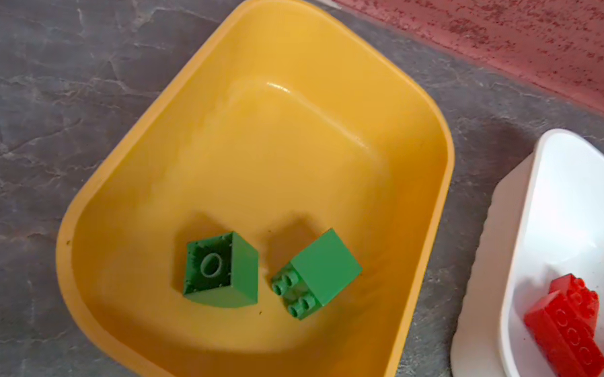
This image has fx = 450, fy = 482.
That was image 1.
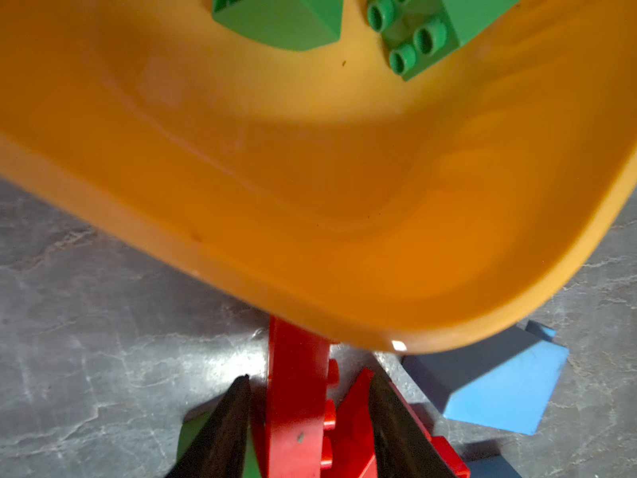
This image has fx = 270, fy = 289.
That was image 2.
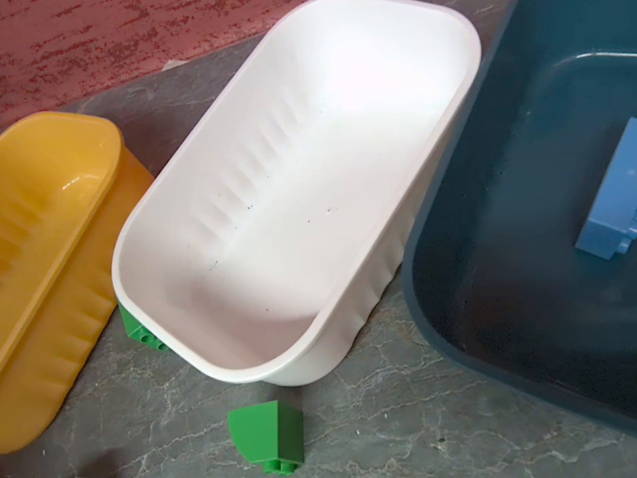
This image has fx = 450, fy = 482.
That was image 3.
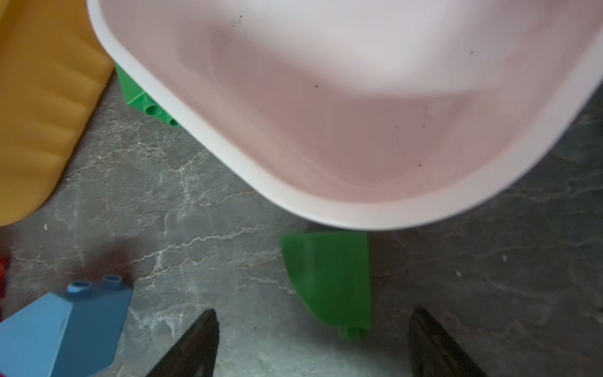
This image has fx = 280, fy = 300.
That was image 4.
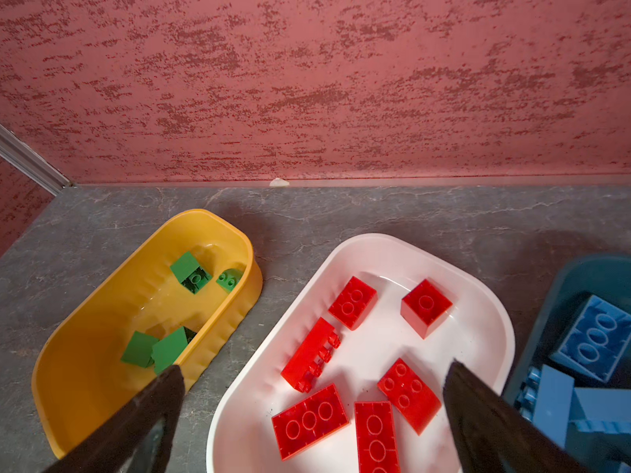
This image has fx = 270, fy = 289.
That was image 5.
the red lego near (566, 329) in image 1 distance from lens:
13 inches.
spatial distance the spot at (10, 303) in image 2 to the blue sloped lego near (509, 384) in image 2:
8 inches.
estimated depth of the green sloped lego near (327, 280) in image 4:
4 inches.
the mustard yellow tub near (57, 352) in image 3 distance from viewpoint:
13 inches.
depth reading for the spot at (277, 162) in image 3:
14 inches.
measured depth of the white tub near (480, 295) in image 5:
9 inches.
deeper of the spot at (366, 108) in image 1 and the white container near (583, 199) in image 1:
The white container near (583, 199) in image 1.
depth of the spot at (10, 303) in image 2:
4 inches.
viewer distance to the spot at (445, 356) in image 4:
3 inches.
